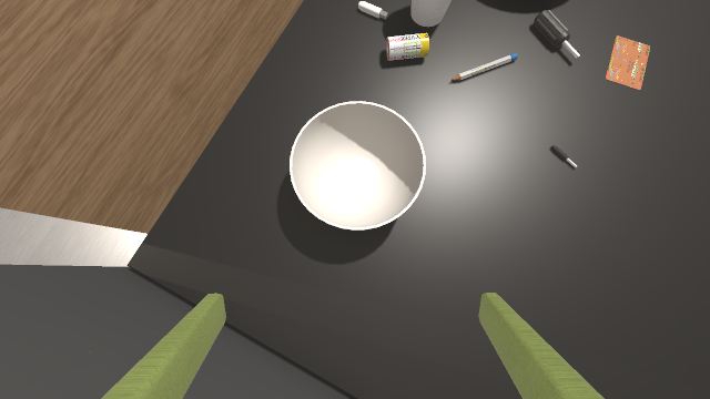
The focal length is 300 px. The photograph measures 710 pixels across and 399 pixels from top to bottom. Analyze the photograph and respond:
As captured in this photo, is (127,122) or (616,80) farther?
(127,122)

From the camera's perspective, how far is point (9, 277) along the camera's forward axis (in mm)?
267

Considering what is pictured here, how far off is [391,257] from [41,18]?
1.720 ft

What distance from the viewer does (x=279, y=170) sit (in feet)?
1.45

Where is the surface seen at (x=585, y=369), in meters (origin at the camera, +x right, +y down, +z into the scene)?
(0.287, 0.213, 0.377)

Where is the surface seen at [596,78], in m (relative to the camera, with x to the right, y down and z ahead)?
(0.377, -0.190, 0.471)

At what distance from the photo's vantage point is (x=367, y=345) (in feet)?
1.27

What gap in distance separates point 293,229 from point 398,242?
5.81 inches

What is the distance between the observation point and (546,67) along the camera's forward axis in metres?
0.48

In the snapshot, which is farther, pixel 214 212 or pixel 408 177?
pixel 214 212

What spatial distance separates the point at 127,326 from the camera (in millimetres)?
287

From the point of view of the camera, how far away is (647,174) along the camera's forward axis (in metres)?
0.43

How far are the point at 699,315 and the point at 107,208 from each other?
0.94 meters

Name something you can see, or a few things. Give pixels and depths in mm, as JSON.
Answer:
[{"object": "pencil", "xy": [485, 67], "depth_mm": 467}, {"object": "plug", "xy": [563, 155], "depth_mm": 436}, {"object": "card", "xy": [628, 62], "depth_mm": 476}, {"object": "battery", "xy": [407, 47], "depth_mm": 455}, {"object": "screwdriver", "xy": [554, 31], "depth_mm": 468}, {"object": "bowl", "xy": [357, 165], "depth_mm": 439}]

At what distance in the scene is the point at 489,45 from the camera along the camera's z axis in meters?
0.49

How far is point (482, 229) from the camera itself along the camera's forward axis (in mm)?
419

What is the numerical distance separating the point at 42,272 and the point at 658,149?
2.578 feet

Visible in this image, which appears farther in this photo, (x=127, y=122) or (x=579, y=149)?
(x=127, y=122)
